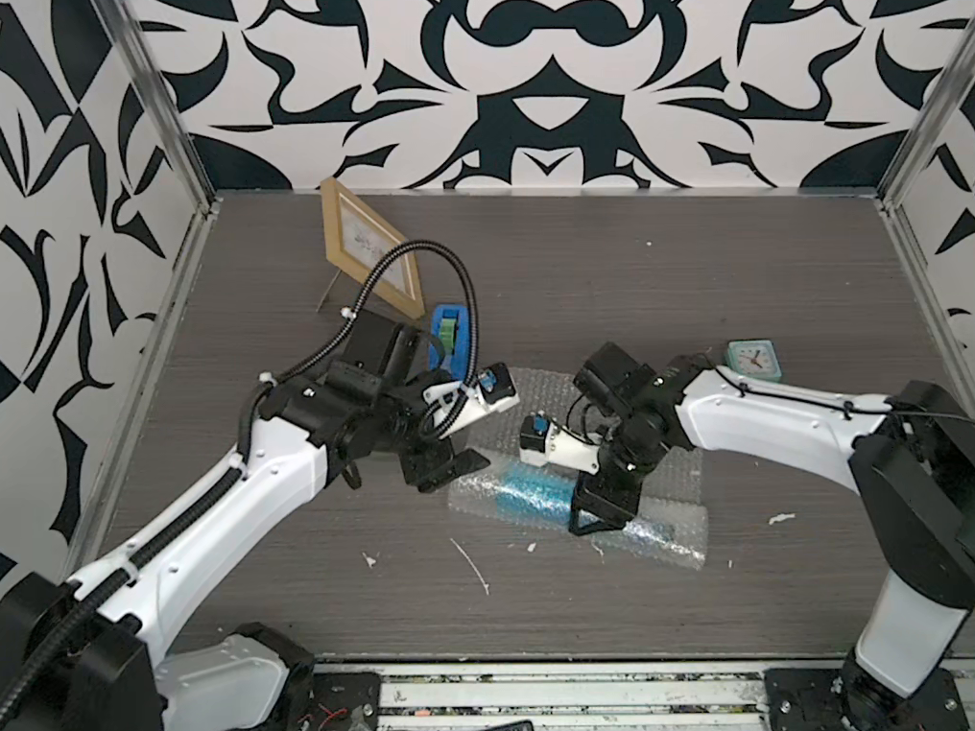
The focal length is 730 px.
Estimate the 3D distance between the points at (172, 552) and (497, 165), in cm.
86.8
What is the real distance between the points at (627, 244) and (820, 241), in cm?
32.8
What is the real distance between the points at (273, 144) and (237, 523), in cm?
82.8
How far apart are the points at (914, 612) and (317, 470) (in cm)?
47.0
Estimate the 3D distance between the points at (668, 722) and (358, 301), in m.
0.540
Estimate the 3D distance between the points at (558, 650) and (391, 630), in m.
0.187
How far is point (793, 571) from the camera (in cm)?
85.2
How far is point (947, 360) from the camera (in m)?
1.087
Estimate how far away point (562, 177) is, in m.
1.250
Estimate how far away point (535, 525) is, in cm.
85.8
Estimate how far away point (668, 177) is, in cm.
126.5
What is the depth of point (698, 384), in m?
0.656
